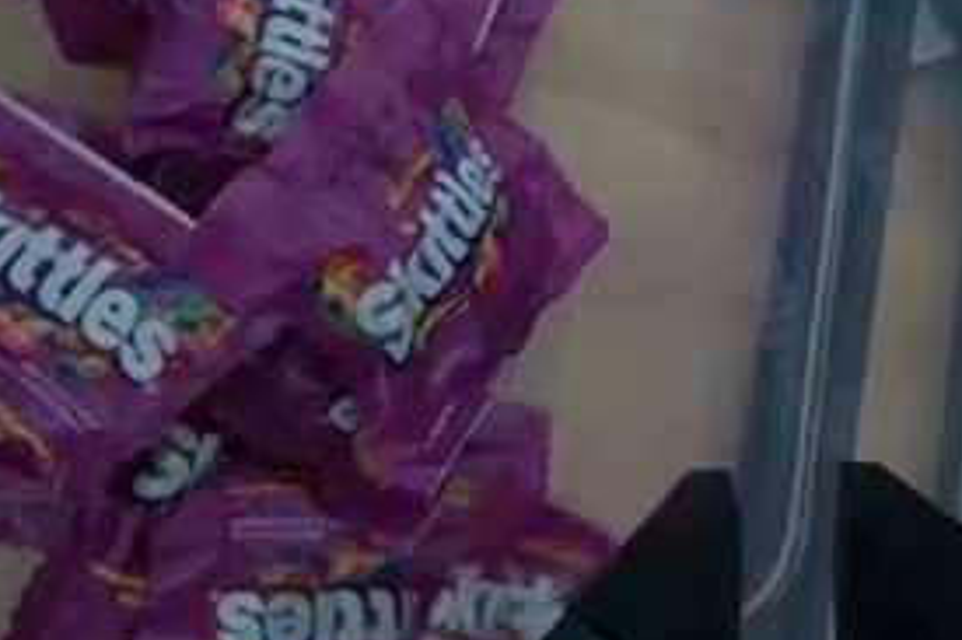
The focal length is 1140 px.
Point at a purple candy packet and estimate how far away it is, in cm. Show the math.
Position in the image: (432, 239)
Opposite edges: (277, 146), (506, 368)
Size in pixels = √((506 − 277)² + (368 − 146)²) = 319 px
True size ≈ 6.3 cm
Depth = focal length × true size ÷ size in pixels = 1140 × 6.3 ÷ 319 = 22.5 cm
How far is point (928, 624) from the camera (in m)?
0.072
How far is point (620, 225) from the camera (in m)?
0.279
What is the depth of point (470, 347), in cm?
23.3
